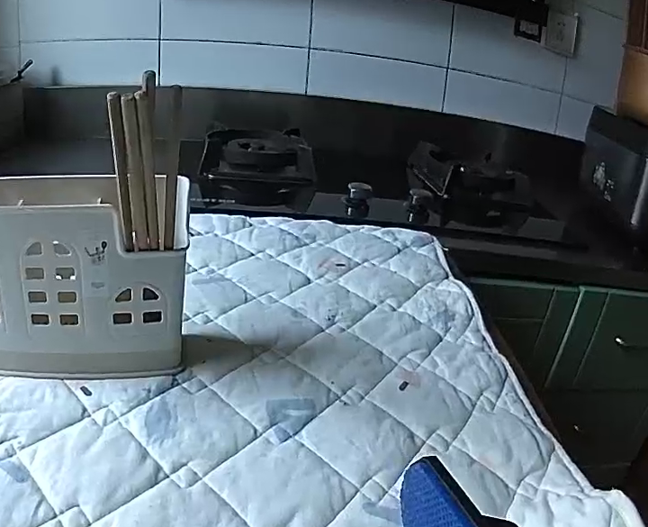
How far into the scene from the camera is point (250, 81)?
3.864 ft

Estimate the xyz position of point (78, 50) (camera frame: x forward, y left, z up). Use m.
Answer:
(1.080, 0.514, 0.485)

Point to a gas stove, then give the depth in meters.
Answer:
(385,192), 1.019 meters

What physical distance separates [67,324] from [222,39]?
0.929 m

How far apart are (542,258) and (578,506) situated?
1.926 ft

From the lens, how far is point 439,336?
526mm

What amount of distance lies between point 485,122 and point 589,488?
41.86 inches

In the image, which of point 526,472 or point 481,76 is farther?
point 481,76

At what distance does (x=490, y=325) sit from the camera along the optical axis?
582mm

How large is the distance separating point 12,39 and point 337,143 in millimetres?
777

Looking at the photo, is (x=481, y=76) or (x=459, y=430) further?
(x=481, y=76)

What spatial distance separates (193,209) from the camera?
0.789 meters

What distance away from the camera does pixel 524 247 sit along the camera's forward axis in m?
0.875

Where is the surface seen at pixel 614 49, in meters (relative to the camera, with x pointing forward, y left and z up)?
(1.240, -0.796, 0.555)

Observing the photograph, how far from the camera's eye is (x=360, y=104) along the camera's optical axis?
121.0 centimetres

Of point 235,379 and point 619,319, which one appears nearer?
point 235,379

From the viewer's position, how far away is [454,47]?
1202 mm

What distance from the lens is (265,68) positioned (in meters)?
1.170
